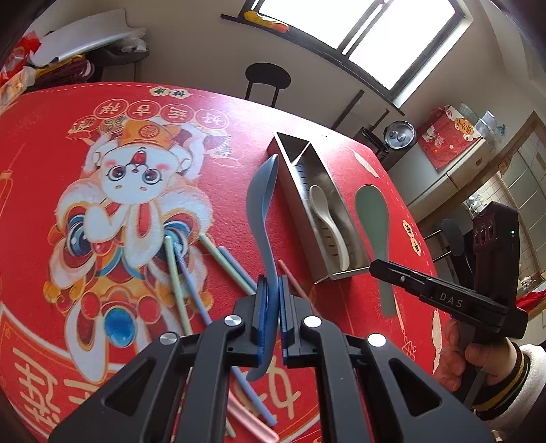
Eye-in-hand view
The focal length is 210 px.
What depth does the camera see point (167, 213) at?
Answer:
approx. 23.2 cm
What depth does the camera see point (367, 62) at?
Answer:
approx. 109.2 cm
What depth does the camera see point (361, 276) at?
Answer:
approx. 32.0 cm
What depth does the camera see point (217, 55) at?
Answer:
approx. 82.2 cm
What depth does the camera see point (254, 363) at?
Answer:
approx. 6.7 cm
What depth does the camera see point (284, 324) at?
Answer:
approx. 8.2 cm
